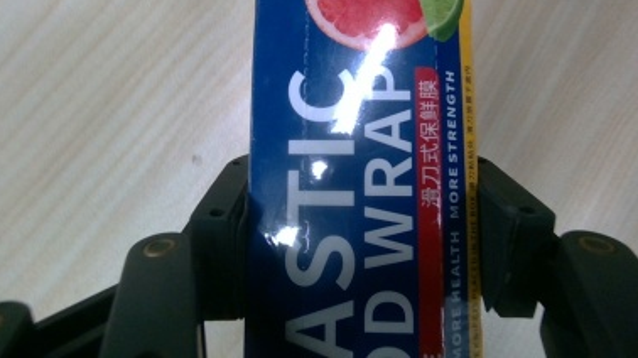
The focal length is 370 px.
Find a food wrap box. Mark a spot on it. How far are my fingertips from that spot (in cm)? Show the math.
Where the fingertips would meet: at (352, 179), depth ≈ 11.4 cm
Food wrap box: at (363, 284), depth ≈ 6.1 cm
Forward = object depth - fingertip depth = 6.1 - 11.4 = -5.3 cm
Right of the fingertips ≈ -0.2 cm
Down from the fingertips ≈ 1.4 cm
Total distance = sqrt(forward^2 + right^2 + down^2) = sqrt((-5.3)^2 + (-0.2)^2 + 1.4^2) = 5.5 cm
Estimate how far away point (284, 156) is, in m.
0.06
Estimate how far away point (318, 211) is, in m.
0.06
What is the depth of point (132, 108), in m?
0.13
